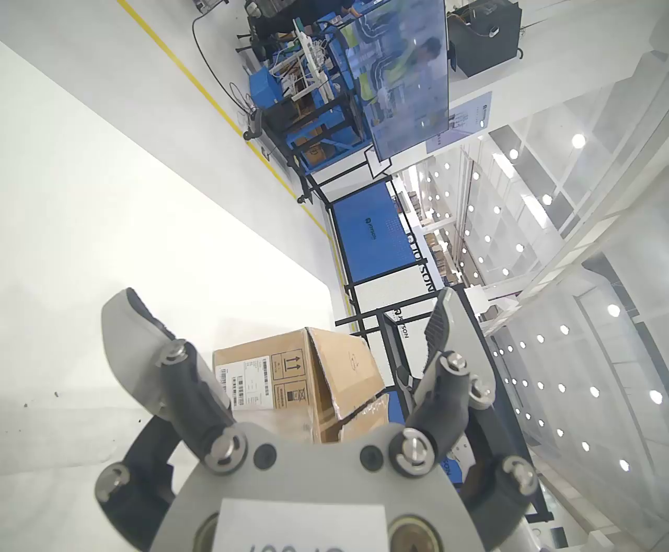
The point at (507, 236) has a depth from the camera of 466 cm.
Out of the point at (540, 345) and the white barcode label located at (244, 382), closest to the camera is the white barcode label located at (244, 382).
In camera coordinates, the point at (553, 204) has a depth of 374 cm.
The z-distance from the camera to the point at (73, 216) is 26 cm.
The camera sees the point at (526, 260) at a depth of 439 cm.
The range from the camera to the point at (61, 99) is 27 cm.
